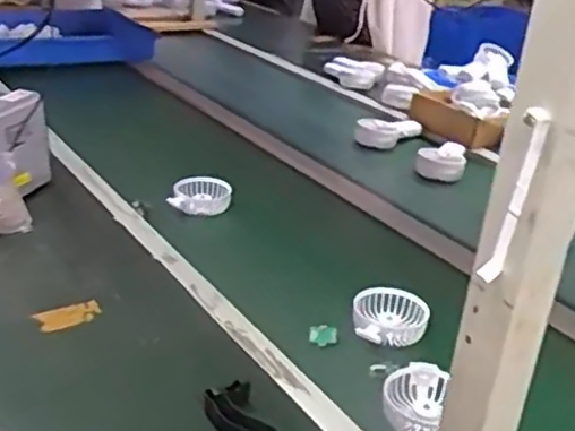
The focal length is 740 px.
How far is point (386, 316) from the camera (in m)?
0.861
